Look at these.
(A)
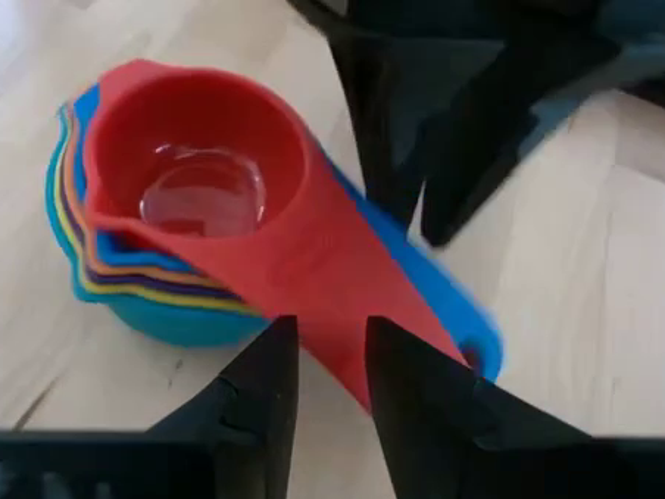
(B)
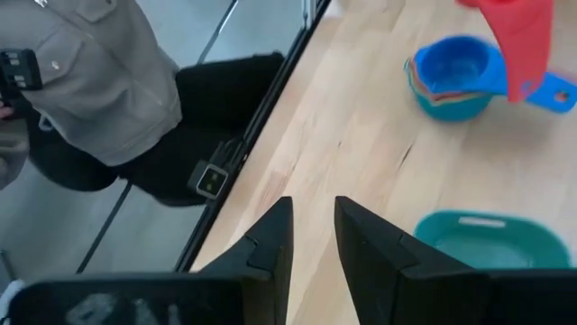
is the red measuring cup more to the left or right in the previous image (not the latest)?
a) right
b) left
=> b
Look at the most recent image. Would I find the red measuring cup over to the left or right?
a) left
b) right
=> b
